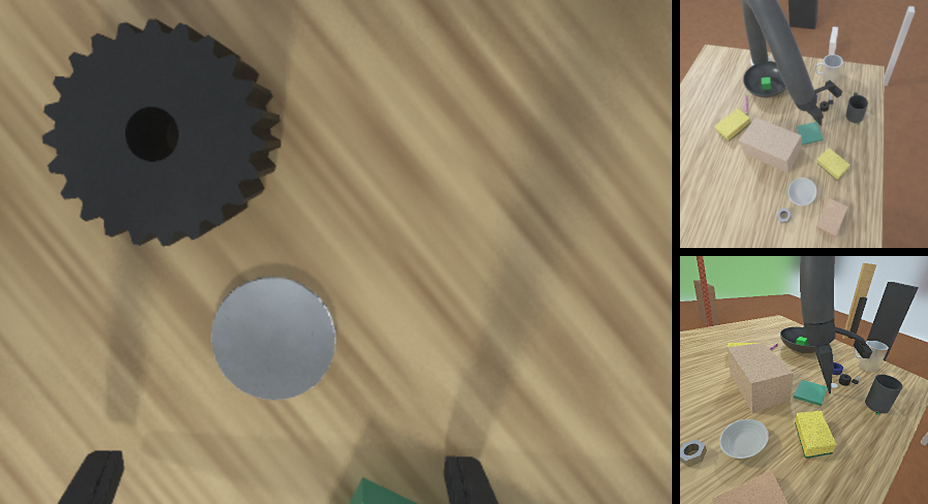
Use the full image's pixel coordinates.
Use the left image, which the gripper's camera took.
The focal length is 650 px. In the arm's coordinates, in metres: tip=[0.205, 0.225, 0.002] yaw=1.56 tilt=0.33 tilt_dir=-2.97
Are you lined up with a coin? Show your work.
Coin: at (274, 338)
Spot straight below the gripper: (285, 452)
Offset right in the picture ≈ -0.002 m
Offset up in the picture ≈ 0.025 m
Picture right, in the arm's axes = (cos(yaw), sin(yaw)) = (cos(1.56), sin(1.56)) = (0.011, 1.000)
Picture up, in the arm's axes = (-sin(yaw), cos(yaw)) = (-1.000, 0.011)
Move = offset right * picture right + offset up * picture up = -0.002 * (0.011, 1.000) + 0.025 * (-1.000, 0.011) = (-0.025, -0.002) m
Goal = tip + move = (0.205, 0.225) + (-0.025, -0.002) = (0.180, 0.223) m
Length of the move = sqrt((-0.025)^2 + (-0.002)^2) = 0.025 m
Lined up (within 0.02 m)? 0.025 >= 0.02, so no
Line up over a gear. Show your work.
Gear: at (132, 133)
Spot straight below the gripper: (285, 452)
Offset right in the picture ≈ -0.025 m
Offset up in the picture ≈ 0.066 m
Picture right, in the arm's axes = (cos(yaw), sin(yaw)) = (cos(1.56), sin(1.56)) = (0.011, 1.000)
Picture up, in the arm's axes = (-sin(yaw), cos(yaw)) = (-1.000, 0.011)
Move = offset right * picture right + offset up * picture up = -0.025 * (0.011, 1.000) + 0.066 * (-1.000, 0.011) = (-0.066, -0.024) m
Goal = tip + move = (0.205, 0.225) + (-0.066, -0.024) = (0.139, 0.201) m
Length of the move = sqrt((-0.066)^2 + (-0.024)^2) = 0.070 m
Lined up before the move (within 0.02 m)? 0.070 >= 0.02, so no
